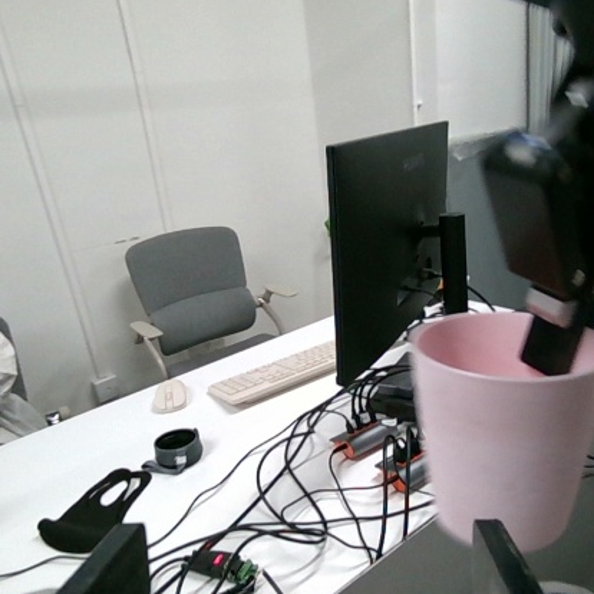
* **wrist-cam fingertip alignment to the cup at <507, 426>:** right 4 inches, then up 0 inches
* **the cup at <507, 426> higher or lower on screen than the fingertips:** higher
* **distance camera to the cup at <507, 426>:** 11 inches
